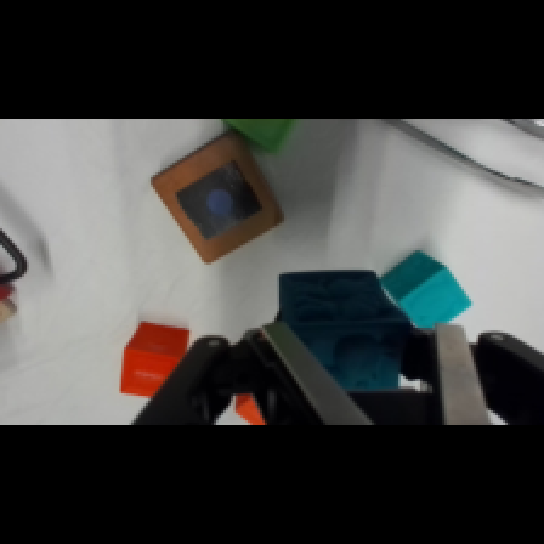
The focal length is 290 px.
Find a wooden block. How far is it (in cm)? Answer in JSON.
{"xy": [217, 195], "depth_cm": 26.1}
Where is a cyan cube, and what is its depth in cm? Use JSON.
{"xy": [421, 285], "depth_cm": 28.5}
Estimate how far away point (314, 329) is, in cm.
12.1
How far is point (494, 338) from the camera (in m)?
0.107
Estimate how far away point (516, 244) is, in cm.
32.8
